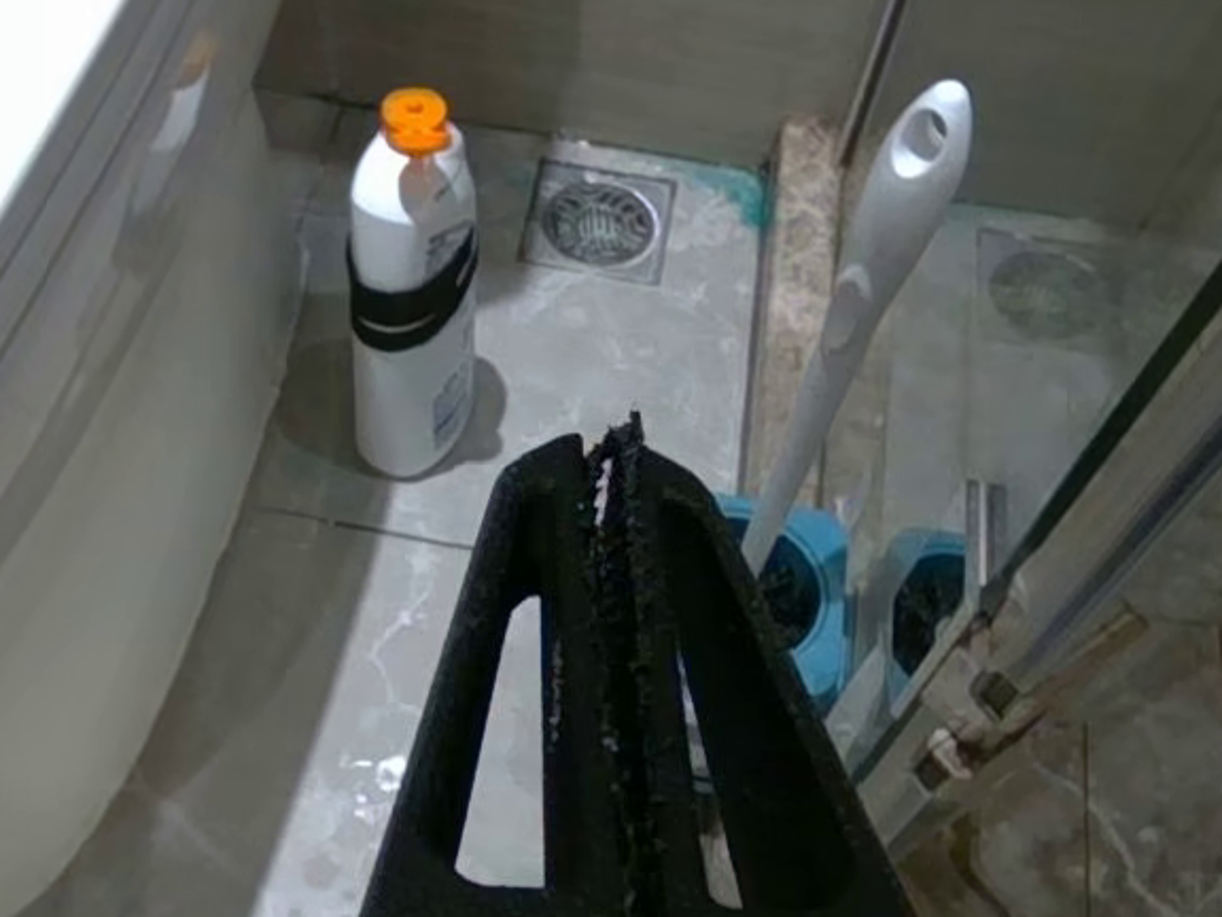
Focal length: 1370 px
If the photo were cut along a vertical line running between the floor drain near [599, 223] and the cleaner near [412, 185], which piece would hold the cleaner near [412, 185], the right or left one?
left
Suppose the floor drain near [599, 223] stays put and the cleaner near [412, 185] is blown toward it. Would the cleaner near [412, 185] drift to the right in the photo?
yes
